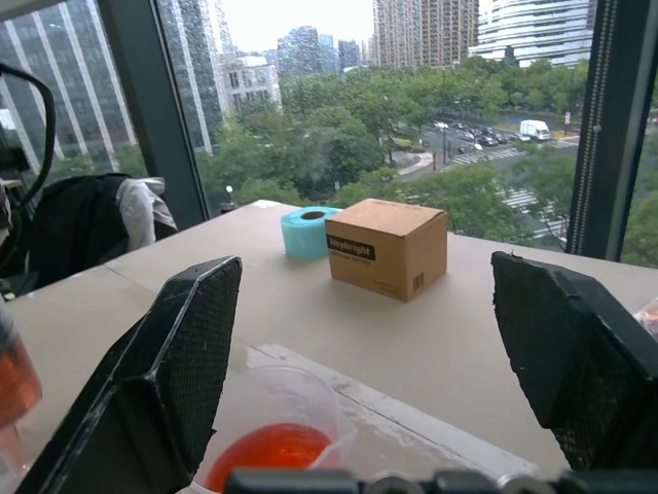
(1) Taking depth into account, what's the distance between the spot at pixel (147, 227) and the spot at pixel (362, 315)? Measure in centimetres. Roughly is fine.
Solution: 69
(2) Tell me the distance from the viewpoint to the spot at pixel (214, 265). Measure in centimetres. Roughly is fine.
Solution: 9
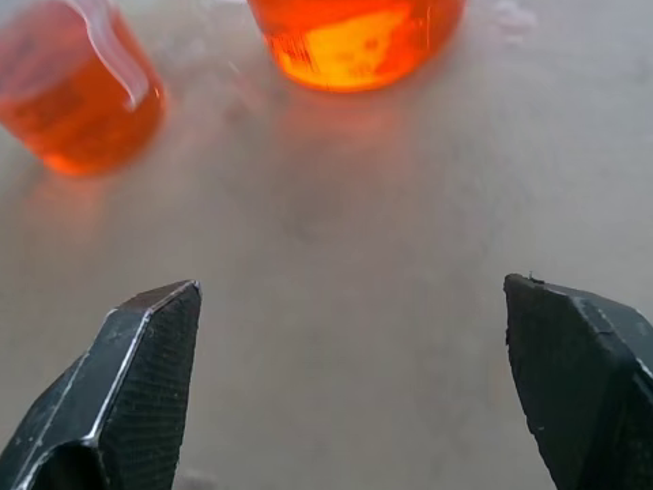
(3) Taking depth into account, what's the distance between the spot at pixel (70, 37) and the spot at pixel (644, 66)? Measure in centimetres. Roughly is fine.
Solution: 20
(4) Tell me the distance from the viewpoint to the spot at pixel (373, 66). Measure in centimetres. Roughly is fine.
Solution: 21
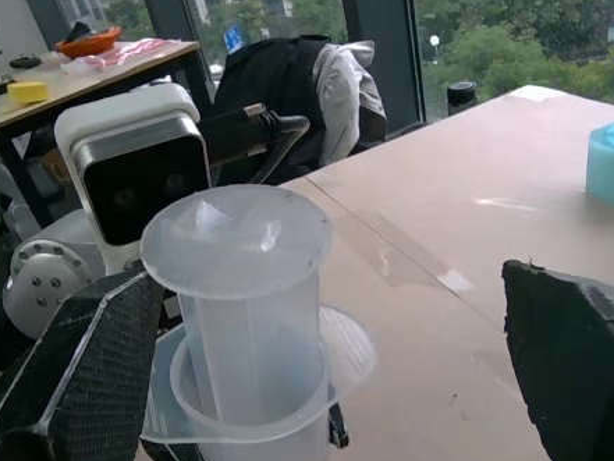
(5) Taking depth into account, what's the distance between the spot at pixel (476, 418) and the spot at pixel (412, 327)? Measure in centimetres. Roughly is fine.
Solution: 10
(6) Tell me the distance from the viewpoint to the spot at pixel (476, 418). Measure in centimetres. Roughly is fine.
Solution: 35
